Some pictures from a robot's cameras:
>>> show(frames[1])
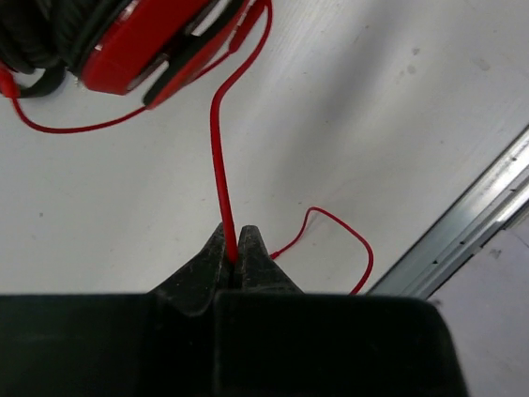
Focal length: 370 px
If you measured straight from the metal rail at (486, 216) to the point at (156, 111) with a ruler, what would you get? Straight line: 14 in.
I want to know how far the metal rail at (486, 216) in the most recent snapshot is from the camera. The camera is 13 in from the metal rail at (486, 216) in the most recent snapshot.
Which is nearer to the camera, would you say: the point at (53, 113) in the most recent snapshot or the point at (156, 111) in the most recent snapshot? The point at (156, 111) in the most recent snapshot is closer.
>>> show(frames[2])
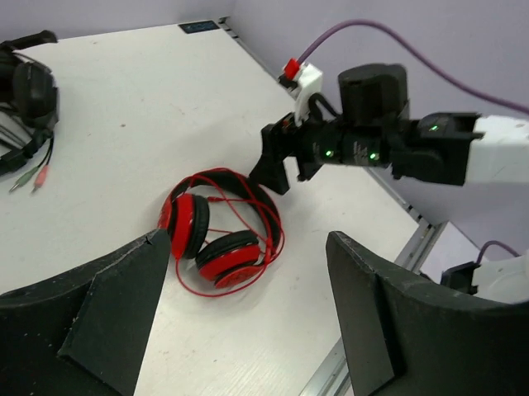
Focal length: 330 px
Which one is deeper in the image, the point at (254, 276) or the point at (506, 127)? Farther: the point at (254, 276)
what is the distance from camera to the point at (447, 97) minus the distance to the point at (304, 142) Roughly 7 in farther from the camera.
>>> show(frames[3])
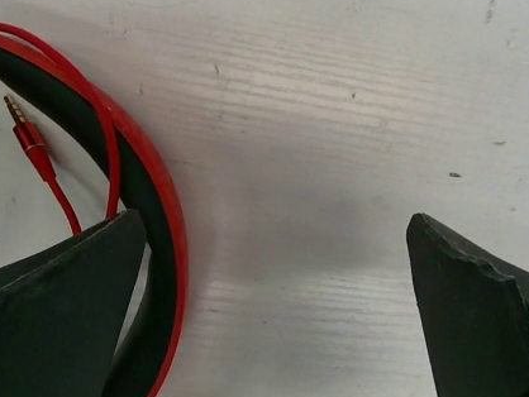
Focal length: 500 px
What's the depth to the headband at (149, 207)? 7 in from the camera.
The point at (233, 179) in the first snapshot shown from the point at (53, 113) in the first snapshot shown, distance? About 12 in apart.
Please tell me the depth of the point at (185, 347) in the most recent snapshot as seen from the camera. 8 in from the camera.
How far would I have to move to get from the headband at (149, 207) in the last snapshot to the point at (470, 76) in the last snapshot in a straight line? 5 in or so.
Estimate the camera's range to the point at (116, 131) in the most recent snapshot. Roughly 7 in.
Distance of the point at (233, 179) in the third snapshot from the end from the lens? Maybe 16 in.
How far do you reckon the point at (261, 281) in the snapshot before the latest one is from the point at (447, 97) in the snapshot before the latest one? Approximately 20 in.
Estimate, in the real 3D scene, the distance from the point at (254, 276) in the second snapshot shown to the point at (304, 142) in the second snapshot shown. That's roughly 8 in.
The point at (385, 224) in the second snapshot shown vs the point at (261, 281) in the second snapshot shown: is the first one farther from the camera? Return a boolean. True
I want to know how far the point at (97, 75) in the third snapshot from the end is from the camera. About 6 in from the camera.
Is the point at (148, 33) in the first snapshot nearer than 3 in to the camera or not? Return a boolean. False
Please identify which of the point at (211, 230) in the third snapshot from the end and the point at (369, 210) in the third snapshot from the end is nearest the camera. the point at (369, 210) in the third snapshot from the end
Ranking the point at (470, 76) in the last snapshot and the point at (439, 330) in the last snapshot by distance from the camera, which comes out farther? Probably the point at (470, 76) in the last snapshot.
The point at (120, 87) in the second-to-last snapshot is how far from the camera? Around 23 in.
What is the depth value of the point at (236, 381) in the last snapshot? Somewhere near 8 in.
